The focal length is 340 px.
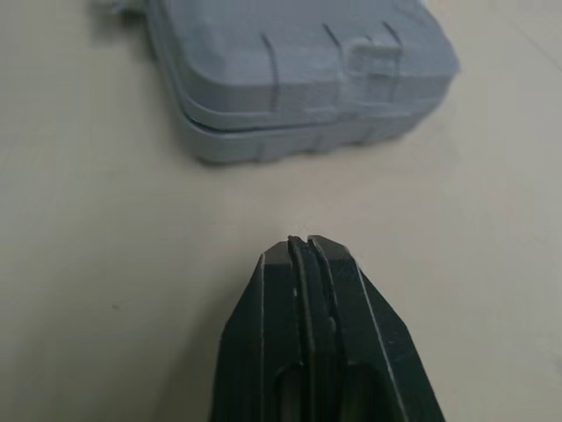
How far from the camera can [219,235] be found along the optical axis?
11.8 cm

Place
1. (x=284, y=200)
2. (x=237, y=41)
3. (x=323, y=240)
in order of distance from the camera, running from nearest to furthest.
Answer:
(x=323, y=240) → (x=237, y=41) → (x=284, y=200)

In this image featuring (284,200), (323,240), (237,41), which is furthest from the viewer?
(284,200)

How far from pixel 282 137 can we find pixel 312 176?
2.1cm

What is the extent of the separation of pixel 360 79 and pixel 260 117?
0.127ft

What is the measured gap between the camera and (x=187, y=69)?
0.351 ft

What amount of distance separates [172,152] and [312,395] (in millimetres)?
100

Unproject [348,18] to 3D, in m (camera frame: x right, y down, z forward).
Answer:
(0.024, -0.072, 0.128)

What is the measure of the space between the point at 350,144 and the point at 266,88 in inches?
2.25

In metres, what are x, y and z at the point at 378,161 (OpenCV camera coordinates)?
(0.041, -0.022, 0.151)

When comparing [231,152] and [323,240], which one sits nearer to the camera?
[323,240]

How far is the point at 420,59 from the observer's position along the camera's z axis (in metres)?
0.131

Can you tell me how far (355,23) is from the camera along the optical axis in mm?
127

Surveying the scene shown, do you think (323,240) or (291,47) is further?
(291,47)

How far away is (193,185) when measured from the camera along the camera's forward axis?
0.124 m

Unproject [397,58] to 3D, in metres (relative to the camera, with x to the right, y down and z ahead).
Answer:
(0.041, -0.056, 0.127)

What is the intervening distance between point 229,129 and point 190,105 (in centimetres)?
1.5

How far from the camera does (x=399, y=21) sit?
13.6cm

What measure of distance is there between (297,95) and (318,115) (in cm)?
1.4

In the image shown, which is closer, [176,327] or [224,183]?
[176,327]

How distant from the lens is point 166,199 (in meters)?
0.120

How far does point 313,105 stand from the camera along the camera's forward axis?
12.0cm

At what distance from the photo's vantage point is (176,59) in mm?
114
